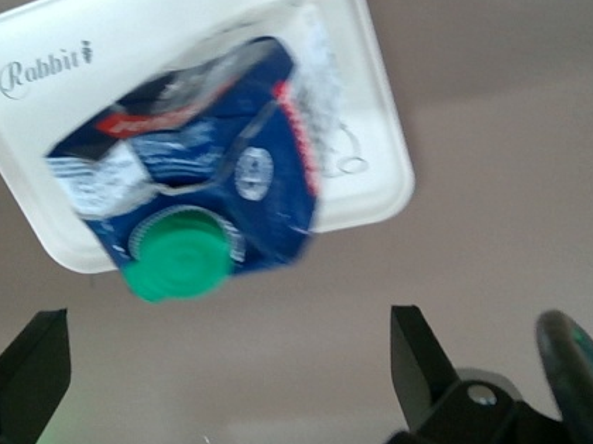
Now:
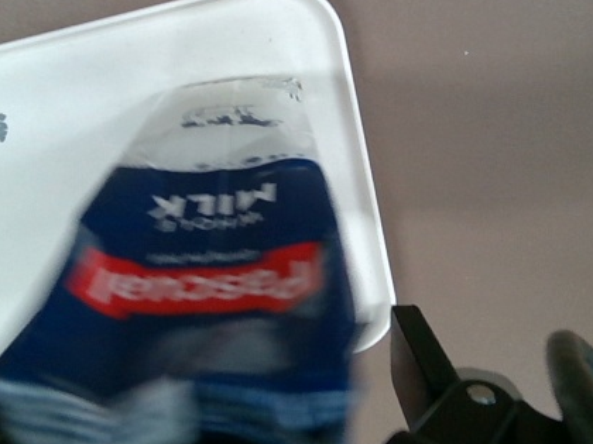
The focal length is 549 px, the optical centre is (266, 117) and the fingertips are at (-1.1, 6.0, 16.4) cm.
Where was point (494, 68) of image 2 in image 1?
out of view
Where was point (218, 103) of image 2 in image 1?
[252, 22]
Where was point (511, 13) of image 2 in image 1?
out of view
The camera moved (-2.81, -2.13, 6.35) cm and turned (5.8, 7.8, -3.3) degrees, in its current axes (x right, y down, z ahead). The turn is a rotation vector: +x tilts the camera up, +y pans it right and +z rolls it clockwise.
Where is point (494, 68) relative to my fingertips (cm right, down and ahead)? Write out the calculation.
Match in image 1: out of view, so can't triangulate
Estimated depth: about 27.2 cm
Right of the camera = (x - centre x) * depth / focal length = (494 - 266) * 27.2 / 549 = 11.3 cm
Down from the camera = (y - centre y) * depth / focal length = (68 - 117) * 27.2 / 549 = -2.4 cm
From the fingertips = (right, down, depth) - fingertips = (11.3, -2.4, 27.2) - (-1.1, 6.0, 16.4) = (12.4, -8.4, 10.8) cm
Between the fingers? no
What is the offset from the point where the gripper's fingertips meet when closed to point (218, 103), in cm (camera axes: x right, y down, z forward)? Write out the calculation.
Match in image 1: (252, 22)
Lens distortion: small
Without the rotation = (252, 22) rotated by (-5.8, -7.8, 3.3) degrees = (181, 75)
Disparity in x = 181 - 218 = -37 px
Pixels from centre = 181 - 266 = -85 px
Depth = (focal length * move right - pixels from centre * move ahead) / disparity = (549 * (-2.81) - (-85) * 6.35) / (-37) = (-1542.69 - (-539.75)) / (-37) = -1002.94 / (-37) = 27.1 cm
Right of the camera = (x - centre x) * depth / focal length = (218 - 266) * 27.1 / 549 = -2.4 cm
Down from the camera = (y - centre y) * depth / focal length = (103 - 117) * 27.1 / 549 = -0.7 cm
From the fingertips = (right, down, depth) - fingertips = (-2.4, -0.7, 27.1) - (-1.1, 6.0, 16.4) = (-1.3, -6.7, 10.7) cm
Between the fingers? no
